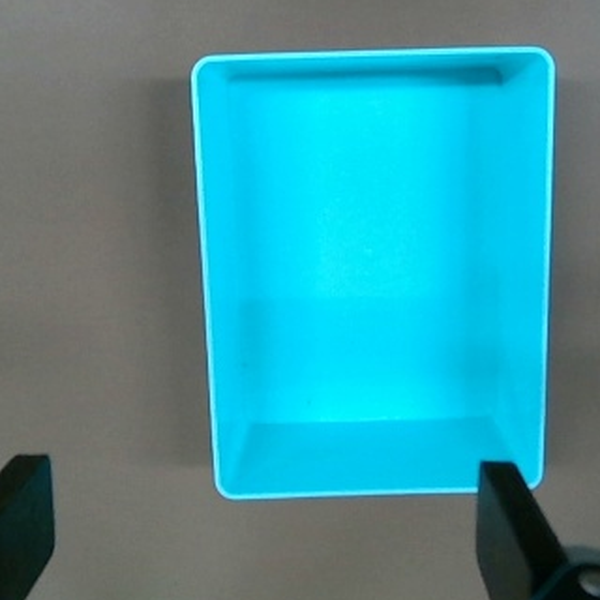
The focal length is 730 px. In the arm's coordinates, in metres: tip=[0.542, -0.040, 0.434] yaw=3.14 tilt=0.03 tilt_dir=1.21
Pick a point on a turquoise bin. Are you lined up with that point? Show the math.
Turquoise bin: pixel (375, 182)
Where the gripper would land: (307, 203)
Offset right in the image ≈ 0.056 m
Offset up in the image ≈ 0.016 m
Image right, in the arm's axes = (cos(yaw), sin(yaw)) = (cos(3.14), sin(3.14)) = (-1.000, 0.002)
Image up, in the arm's axes = (-sin(yaw), cos(yaw)) = (-0.002, -1.000)
Move = offset right × image right + offset up × image up = 0.056 × (-1.000, 0.002) + 0.016 × (-0.002, -1.000) = (-0.056, -0.016) m
Target = tip + move = (0.542, -0.040) + (-0.056, -0.016) = (0.486, -0.056) m
Length of the move = √((-0.056)² + (-0.016)²) = 0.058 m
Lined up (within 0.02 m)? 0.058 ≥ 0.02, so no
